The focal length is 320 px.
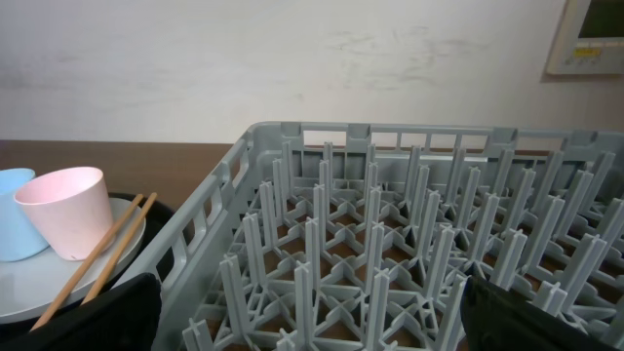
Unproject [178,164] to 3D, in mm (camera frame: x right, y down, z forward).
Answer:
(-237, -19, 575)

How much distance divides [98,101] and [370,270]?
25.54 inches

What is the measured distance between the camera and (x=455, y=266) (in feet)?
1.034

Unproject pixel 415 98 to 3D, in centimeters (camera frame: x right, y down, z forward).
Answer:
(19.3, -13.7, 57.2)

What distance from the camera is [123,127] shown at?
2.179 ft

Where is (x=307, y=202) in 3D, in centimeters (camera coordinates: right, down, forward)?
(-0.2, 3.6, 41.0)

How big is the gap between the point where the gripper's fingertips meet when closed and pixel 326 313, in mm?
195

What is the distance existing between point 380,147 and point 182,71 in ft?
1.307

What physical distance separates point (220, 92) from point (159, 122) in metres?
0.154

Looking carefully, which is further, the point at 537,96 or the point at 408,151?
the point at 537,96

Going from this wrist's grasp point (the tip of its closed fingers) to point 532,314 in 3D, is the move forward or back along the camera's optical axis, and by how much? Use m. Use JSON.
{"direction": "back", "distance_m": 0.026}

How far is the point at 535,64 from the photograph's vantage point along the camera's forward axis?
1.712 ft

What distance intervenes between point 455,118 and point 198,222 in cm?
49.5

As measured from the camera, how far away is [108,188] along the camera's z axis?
501 millimetres

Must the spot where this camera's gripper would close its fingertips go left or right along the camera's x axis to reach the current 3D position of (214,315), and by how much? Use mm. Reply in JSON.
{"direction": "left", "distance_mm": 82}

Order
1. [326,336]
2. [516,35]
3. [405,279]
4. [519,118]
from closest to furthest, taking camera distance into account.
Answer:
[326,336] < [405,279] < [516,35] < [519,118]

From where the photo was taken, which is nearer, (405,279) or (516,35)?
(405,279)

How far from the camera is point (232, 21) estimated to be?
54.4cm

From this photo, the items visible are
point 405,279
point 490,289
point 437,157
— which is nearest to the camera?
point 490,289

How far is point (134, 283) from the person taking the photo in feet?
0.274

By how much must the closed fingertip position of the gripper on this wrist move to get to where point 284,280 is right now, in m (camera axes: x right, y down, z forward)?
(-0.024, 0.067, 0.211)

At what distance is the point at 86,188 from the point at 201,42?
35.6 cm

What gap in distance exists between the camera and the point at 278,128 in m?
0.454

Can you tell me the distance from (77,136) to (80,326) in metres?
0.785

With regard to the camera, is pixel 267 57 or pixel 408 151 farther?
pixel 267 57

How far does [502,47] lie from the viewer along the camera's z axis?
1.691 ft

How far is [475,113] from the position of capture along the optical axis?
0.571 m
